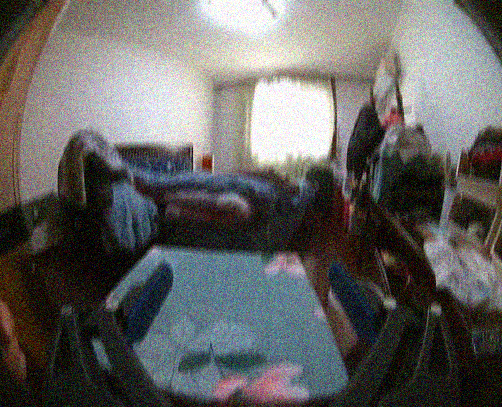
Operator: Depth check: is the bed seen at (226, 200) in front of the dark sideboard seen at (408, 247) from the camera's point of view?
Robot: no
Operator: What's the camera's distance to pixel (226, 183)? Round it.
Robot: Roughly 97 centimeters.
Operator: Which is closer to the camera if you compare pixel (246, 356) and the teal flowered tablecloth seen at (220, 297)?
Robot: Going with pixel (246, 356).
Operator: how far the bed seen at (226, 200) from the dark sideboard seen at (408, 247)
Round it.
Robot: Somewhere around 82 centimeters.
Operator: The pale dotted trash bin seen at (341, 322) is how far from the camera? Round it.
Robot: Looks like 50 centimeters.
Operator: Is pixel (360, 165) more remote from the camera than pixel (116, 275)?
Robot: yes
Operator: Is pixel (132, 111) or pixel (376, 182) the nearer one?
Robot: The closer one is pixel (376, 182).
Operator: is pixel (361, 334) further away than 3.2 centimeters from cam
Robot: yes
